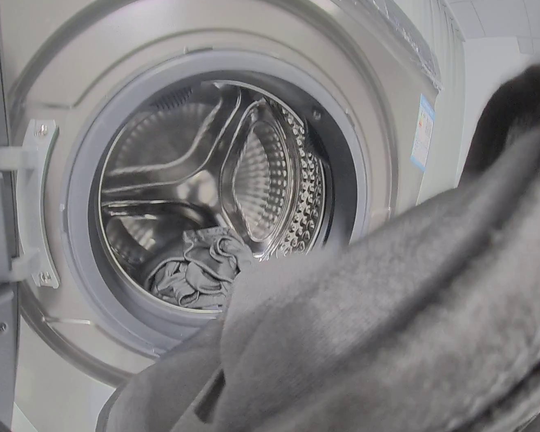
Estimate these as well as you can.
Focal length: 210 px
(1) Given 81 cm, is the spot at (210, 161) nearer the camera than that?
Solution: Yes.
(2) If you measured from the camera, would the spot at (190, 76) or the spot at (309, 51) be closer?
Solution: The spot at (190, 76).
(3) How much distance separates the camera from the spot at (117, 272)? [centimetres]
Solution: 19.3 cm.
